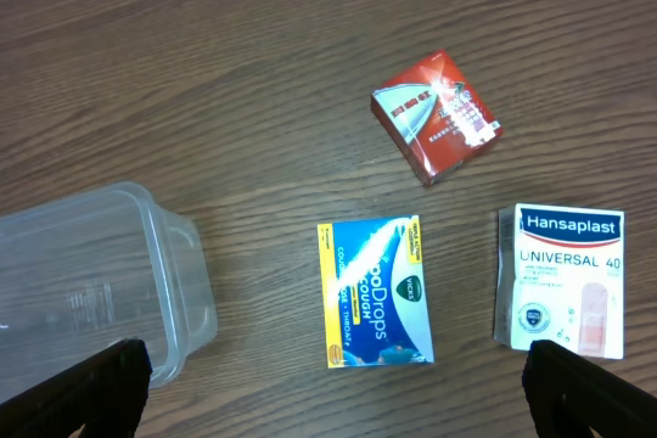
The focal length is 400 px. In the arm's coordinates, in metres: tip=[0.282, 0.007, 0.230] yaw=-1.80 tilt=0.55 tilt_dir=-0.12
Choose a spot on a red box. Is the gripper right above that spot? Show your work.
Red box: at (436, 117)
Where the gripper would land: (350, 294)
Offset right in the picture ≈ 0.068 m
Offset up in the picture ≈ 0.142 m
Picture right, in the arm's axes = (cos(yaw), sin(yaw)) = (cos(-1.80), sin(-1.80)) = (-0.227, -0.974)
Picture up, in the arm's axes = (-sin(yaw), cos(yaw)) = (0.974, -0.227)
Move = offset right × picture right + offset up × picture up = 0.068 × (-0.227, -0.974) + 0.142 × (0.974, -0.227) = (0.123, -0.098) m
Goal = tip + move = (0.282, 0.007) + (0.123, -0.098) = (0.405, -0.091) m
Length of the move = √(0.123² + (-0.098)²) = 0.157 m
Lined up (within 0.02 m)? 0.157 ≥ 0.02, so no
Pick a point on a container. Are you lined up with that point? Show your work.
Container: at (76, 275)
Where the gripper would land: (350, 294)
Offset right in the picture ≈ -0.252 m
Offset up in the picture ≈ 0.011 m
Picture right, in the arm's axes = (cos(yaw), sin(yaw)) = (cos(-1.80), sin(-1.80)) = (-0.227, -0.974)
Picture up, in the arm's axes = (-sin(yaw), cos(yaw)) = (0.974, -0.227)
Move = offset right × picture right + offset up × picture up = -0.252 × (-0.227, -0.974) + 0.011 × (0.974, -0.227) = (0.068, 0.243) m
Goal = tip + move = (0.282, 0.007) + (0.068, 0.243) = (0.350, 0.250) m
Length of the move = √(0.068² + 0.243²) = 0.252 m
Lined up (within 0.02 m)? 0.252 ≥ 0.02, so no
